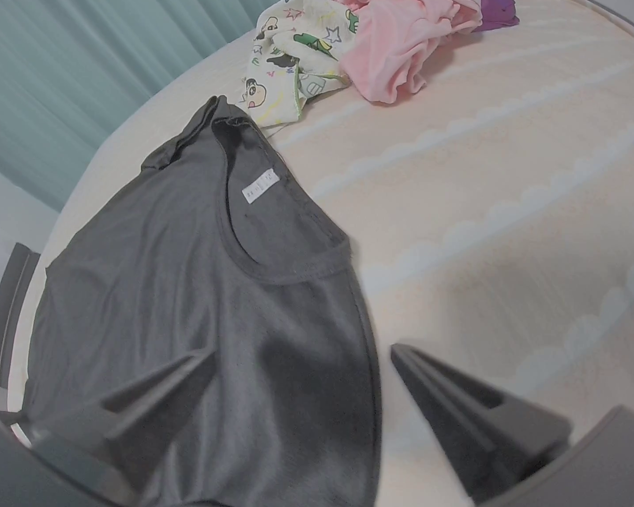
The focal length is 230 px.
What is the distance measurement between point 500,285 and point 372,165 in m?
0.11

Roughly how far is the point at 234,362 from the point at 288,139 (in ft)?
0.62

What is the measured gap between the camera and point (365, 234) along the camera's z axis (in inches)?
5.29

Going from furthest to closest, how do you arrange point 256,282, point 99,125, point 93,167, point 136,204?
point 99,125 > point 93,167 > point 136,204 > point 256,282

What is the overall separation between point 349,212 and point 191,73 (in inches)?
39.42

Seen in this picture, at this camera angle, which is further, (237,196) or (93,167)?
(93,167)

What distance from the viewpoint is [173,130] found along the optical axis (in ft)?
1.14

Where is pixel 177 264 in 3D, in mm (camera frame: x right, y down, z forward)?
(-118, 11, 173)

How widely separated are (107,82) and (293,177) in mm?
1766

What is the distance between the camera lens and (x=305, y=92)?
0.20 metres

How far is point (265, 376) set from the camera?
0.365 ft

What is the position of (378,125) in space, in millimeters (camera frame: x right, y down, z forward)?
(53, -104, 169)

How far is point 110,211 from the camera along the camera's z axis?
28.7 cm

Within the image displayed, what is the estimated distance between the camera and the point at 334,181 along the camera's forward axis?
159 millimetres

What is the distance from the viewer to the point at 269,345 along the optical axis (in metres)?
0.12

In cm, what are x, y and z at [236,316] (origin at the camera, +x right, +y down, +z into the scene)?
(-4.9, 4.0, 13.4)

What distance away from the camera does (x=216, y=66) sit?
50.8 cm

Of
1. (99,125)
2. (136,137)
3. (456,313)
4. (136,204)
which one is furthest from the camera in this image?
(99,125)

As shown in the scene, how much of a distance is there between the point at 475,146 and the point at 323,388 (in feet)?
0.58

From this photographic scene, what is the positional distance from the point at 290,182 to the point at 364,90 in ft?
0.38

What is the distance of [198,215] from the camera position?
0.624ft

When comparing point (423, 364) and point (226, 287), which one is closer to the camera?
point (423, 364)

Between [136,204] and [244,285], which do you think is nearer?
[244,285]
